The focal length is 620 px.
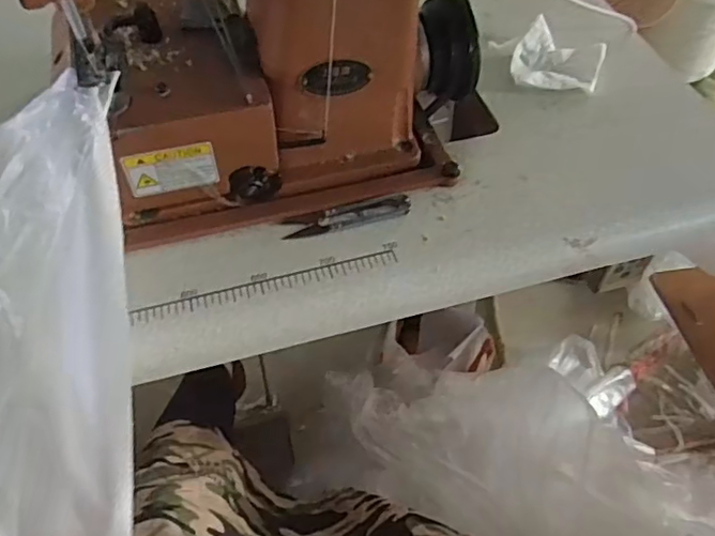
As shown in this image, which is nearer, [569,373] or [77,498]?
[77,498]

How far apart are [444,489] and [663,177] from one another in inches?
19.21

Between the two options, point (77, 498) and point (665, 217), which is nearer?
point (77, 498)

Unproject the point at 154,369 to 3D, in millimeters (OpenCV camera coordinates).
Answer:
(-141, 71, 430)

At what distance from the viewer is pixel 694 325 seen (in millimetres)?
676

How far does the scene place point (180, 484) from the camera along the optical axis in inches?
25.12

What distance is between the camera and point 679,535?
2.228ft

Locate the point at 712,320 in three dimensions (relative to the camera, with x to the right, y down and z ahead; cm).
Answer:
(38.1, 5.6, 66.1)

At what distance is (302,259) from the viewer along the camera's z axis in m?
0.47

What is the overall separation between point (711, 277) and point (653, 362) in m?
0.59

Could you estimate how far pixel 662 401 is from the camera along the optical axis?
1.14 m

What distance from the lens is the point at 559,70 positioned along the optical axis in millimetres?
595

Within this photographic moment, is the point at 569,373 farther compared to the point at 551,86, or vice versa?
the point at 569,373

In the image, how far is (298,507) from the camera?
809mm

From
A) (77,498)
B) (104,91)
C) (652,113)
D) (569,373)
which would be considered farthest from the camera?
(569,373)

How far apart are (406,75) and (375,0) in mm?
71

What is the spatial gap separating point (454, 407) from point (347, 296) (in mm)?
457

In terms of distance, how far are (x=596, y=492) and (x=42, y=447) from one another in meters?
0.62

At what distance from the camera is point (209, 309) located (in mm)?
435

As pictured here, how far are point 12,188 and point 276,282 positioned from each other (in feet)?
0.60

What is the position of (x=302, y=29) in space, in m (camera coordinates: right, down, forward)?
(-0.037, -0.160, 0.411)

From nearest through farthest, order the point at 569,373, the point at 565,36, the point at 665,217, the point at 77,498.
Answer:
the point at 77,498 < the point at 665,217 < the point at 565,36 < the point at 569,373

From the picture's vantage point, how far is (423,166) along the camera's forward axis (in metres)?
0.51
